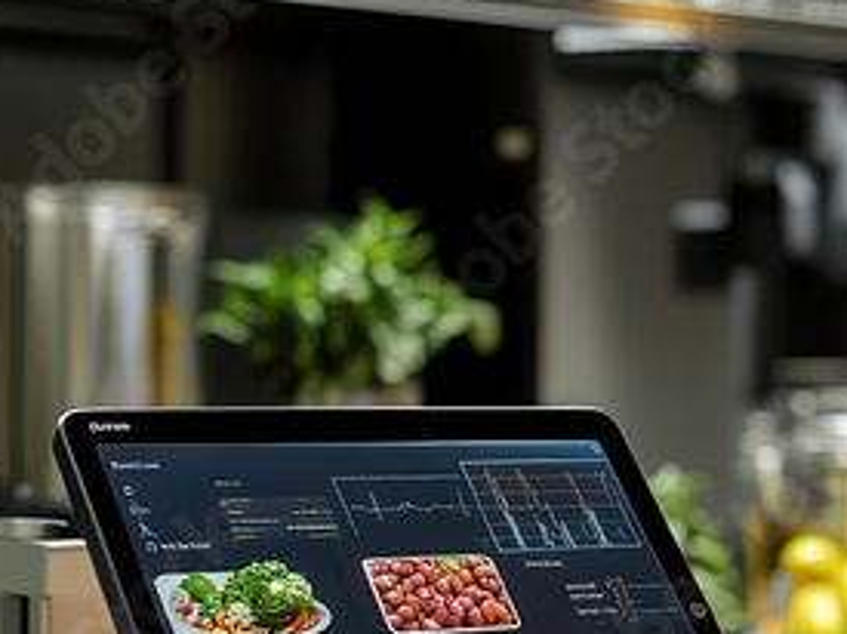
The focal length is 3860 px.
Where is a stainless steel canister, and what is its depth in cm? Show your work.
Pixel: (87, 312)
Edges: (10, 493), (143, 186)
Span in the image = √((143 - 10)² + (493 - 186)²) = 335 px
True span ≈ 19.9 cm
Distance from the camera = focal length × true span / span in the image = 3860 × 19.9 / 335 = 229.3 cm
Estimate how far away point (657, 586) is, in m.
1.657
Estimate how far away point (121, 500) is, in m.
1.569
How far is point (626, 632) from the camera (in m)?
1.636
